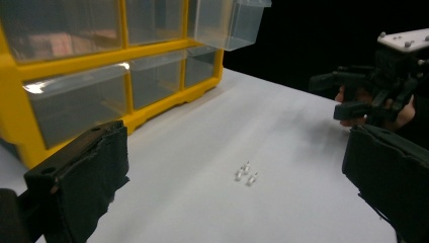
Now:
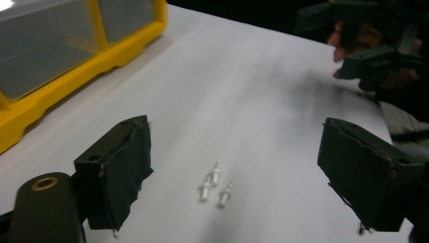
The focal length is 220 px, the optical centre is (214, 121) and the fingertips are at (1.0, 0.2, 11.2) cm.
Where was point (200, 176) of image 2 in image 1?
[236, 167]
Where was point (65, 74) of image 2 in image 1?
[158, 101]
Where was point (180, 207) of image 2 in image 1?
[222, 180]
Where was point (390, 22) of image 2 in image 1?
[372, 87]
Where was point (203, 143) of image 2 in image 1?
[240, 150]
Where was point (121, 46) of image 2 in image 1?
[191, 89]
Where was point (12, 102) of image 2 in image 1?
[134, 111]
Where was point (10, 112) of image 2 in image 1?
[133, 116]
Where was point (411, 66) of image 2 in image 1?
[380, 114]
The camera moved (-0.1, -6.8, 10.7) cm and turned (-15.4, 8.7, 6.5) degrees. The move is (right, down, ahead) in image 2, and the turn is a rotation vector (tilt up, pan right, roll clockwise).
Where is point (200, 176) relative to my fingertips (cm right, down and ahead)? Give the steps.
Same point in image 1: (236, 167)
Lens distortion: small
With the camera's turn undone = (236, 167) rotated by (15.4, -8.7, -6.5) degrees = (204, 106)
Parallax in y = 106 - 176 = -70 px
Pixels from centre = 106 - 121 = -15 px
Depth = (focal length * move down - pixels from centre * move ahead) / parallax = (220 * (-6.8) - (-15) * 10.7) / (-70) = (-1496 - (-160.5)) / (-70) = -1335.5 / (-70) = 19.1 cm
Right of the camera = (x - centre x) * depth / focal length = (200 - 214) * 19.1 / 220 = -1.2 cm
Down from the camera = (y - centre y) * depth / focal length = (176 - 121) * 19.1 / 220 = 4.8 cm
From the fingertips = (right, down, depth) - fingertips = (-1.2, 4.8, 19.1) - (1.0, 0.2, 11.2) = (-2.2, 4.6, 7.9) cm
Would the fingertips close on that exact spot? no
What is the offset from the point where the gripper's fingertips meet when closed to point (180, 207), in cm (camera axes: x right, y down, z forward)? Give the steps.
Same point in image 1: (222, 180)
Lens distortion: small
With the camera's turn undone = (222, 180) rotated by (15.4, -8.7, -6.5) degrees = (192, 120)
Parallax in y = 120 - 207 = -87 px
Pixels from centre = 120 - 121 = -1 px
Depth = (focal length * move down - pixels from centre * move ahead) / parallax = (220 * (-6.8) - (-1) * 10.7) / (-87) = (-1496 - (-10.7)) / (-87) = -1485.3 / (-87) = 17.1 cm
Right of the camera = (x - centre x) * depth / focal length = (180 - 214) * 17.1 / 220 = -2.6 cm
Down from the camera = (y - centre y) * depth / focal length = (207 - 121) * 17.1 / 220 = 6.7 cm
From the fingertips = (right, down, depth) - fingertips = (-2.6, 6.7, 17.1) - (1.0, 0.2, 11.2) = (-3.6, 6.5, 5.9) cm
Would the fingertips close on that exact spot? no
